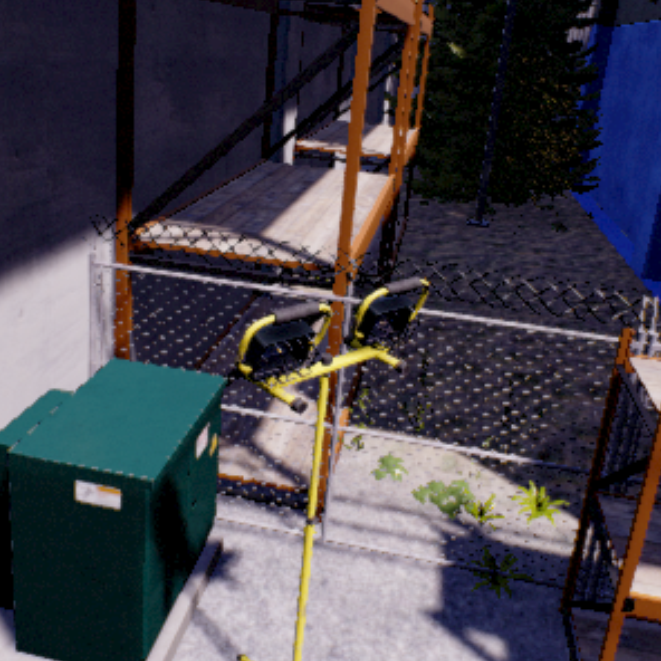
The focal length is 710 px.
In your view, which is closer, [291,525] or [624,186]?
[291,525]

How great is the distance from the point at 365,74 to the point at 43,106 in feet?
7.12

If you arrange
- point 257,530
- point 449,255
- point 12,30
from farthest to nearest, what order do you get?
point 449,255, point 257,530, point 12,30

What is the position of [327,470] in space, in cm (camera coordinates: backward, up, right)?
(-626, -114, -4)

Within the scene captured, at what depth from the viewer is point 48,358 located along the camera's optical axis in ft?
16.6

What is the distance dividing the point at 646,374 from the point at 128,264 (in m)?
3.95

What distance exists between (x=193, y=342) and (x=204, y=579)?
340 cm

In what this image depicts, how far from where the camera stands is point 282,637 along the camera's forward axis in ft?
17.0

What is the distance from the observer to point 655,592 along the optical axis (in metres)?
4.37

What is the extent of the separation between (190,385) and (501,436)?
4149 millimetres

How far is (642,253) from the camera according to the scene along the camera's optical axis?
14.1 meters

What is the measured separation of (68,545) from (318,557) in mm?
2259

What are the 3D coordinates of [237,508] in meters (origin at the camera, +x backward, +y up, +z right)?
(-6.05, -1.41, -0.77)

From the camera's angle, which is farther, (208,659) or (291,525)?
(291,525)

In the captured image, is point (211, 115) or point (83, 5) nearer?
point (83, 5)

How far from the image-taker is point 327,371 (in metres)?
3.69

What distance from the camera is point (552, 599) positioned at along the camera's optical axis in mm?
5786

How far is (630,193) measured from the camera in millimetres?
17197

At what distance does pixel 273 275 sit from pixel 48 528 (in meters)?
2.38

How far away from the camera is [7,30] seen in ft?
12.7

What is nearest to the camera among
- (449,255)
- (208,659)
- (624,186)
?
(208,659)

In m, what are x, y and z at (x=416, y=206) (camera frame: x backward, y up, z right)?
(-18.34, 3.31, 2.21)

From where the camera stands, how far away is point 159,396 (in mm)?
4817
